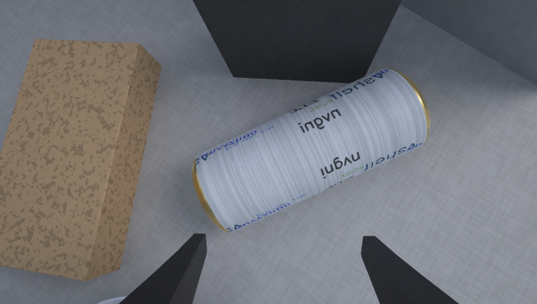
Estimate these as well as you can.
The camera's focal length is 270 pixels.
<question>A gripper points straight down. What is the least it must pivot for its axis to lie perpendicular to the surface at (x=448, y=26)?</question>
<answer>90 degrees</answer>
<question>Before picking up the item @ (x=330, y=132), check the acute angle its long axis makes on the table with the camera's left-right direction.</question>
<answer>24 degrees</answer>
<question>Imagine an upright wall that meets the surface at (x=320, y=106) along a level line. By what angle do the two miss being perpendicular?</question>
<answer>39 degrees</answer>
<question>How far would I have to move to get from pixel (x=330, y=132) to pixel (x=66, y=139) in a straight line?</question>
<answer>17.5 cm</answer>
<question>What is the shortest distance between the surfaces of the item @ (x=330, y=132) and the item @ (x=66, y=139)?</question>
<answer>5.6 cm</answer>
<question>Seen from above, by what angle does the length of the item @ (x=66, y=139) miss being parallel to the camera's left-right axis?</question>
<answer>83 degrees</answer>
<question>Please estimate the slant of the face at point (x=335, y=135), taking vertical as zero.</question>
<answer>83 degrees</answer>
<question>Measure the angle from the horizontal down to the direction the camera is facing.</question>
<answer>77 degrees</answer>
